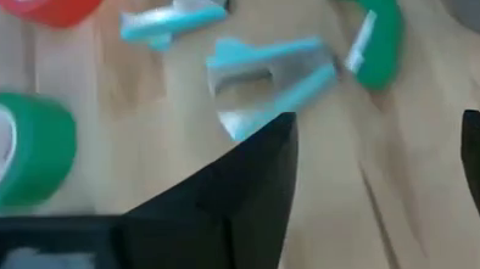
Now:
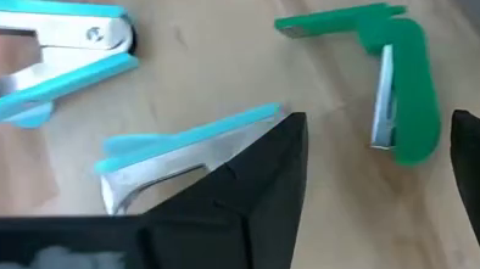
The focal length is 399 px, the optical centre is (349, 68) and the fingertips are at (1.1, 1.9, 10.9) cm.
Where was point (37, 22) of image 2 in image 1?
out of view
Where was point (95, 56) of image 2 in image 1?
[203, 7]
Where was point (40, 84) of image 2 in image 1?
[169, 19]
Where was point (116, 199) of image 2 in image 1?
[213, 85]
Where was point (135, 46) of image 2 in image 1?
[228, 3]
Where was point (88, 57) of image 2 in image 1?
[199, 7]
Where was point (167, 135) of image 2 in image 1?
[249, 49]
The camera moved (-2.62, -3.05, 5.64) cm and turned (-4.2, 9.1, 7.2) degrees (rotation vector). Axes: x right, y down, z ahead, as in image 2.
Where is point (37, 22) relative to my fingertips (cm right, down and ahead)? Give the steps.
In image 1: out of view, so can't triangulate
Depth by eye ≈ 12.5 cm
Right of the camera = (x − centre x) × depth ÷ focal length = (37 − 349) × 12.5 ÷ 399 = -9.8 cm
Down from the camera = (y − centre y) × depth ÷ focal length = (22 − 68) × 12.5 ÷ 399 = -1.4 cm
From the fingertips = (right, down, depth) − fingertips = (-9.8, -1.4, 12.5) − (1.1, 1.9, 10.9) = (-10.9, -3.3, 1.6) cm
Would closing now pinch that exact spot? no
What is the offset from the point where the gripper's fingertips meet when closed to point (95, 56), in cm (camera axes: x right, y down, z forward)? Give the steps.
In image 1: (203, 7)
Lens distortion: small
With the camera's turn undone = (203, 7) rotated by (4.2, -9.1, -7.2) degrees = (114, -4)
Shift in y = -4 − 56 = -60 px
Pixels from centre = -4 − 68 = -72 px
Depth = (focal length × move down − pixels from centre × move ahead) ÷ shift = (399 × (-3.05) − (-72) × 5.64) ÷ (-60) = (-1216.95 − (-406.08)) ÷ (-60) = -810.87 ÷ (-60) = 13.5 cm
Right of the camera = (x − centre x) × depth ÷ focal length = (95 − 349) × 13.5 ÷ 399 = -8.6 cm
Down from the camera = (y − centre y) × depth ÷ focal length = (56 − 68) × 13.5 ÷ 399 = -0.4 cm
From the fingertips = (right, down, depth) − fingertips = (-8.6, -0.4, 13.5) − (1.1, 1.9, 10.9) = (-9.7, -2.3, 2.6) cm
Would closing now pinch that exact spot? no
